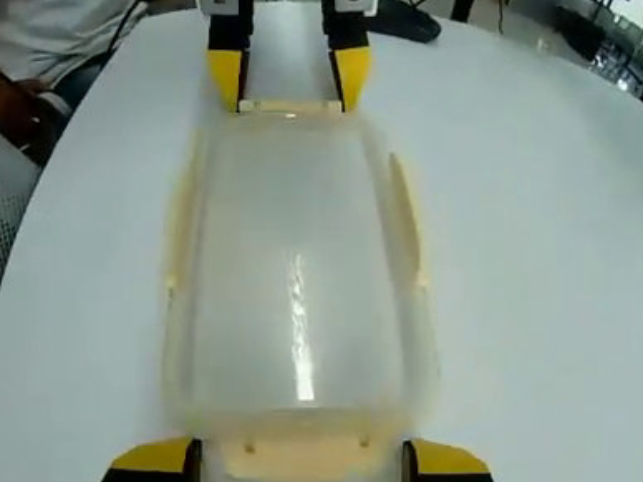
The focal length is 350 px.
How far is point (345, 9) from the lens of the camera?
0.550 ft

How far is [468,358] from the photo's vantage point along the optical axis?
14.4 cm

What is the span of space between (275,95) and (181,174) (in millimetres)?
94

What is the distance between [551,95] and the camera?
308mm

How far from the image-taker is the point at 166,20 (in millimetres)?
315

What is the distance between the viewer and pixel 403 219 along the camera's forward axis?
181mm

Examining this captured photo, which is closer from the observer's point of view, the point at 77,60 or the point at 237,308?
the point at 237,308

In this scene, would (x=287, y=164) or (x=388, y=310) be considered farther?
(x=287, y=164)

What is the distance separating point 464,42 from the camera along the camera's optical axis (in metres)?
0.34

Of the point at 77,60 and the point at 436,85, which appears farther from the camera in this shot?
the point at 77,60

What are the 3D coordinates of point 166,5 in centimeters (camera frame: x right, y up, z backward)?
(-33.3, 54.8, -60.7)

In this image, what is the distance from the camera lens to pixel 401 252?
0.557 feet

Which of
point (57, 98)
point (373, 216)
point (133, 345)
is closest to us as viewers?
point (133, 345)

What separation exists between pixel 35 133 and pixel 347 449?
0.58 m

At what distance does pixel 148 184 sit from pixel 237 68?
0.282ft

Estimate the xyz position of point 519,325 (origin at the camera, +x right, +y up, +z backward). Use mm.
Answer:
(102, -41, -155)

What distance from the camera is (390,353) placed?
0.465 ft

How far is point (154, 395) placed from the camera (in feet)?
0.40

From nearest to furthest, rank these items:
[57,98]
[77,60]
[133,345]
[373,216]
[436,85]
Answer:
1. [133,345]
2. [373,216]
3. [436,85]
4. [57,98]
5. [77,60]

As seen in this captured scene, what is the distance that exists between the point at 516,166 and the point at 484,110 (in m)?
0.07

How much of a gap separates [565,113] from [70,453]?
0.48 meters

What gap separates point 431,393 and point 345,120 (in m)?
0.17

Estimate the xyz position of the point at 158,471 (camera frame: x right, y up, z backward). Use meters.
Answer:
(-0.042, -0.060, -0.070)
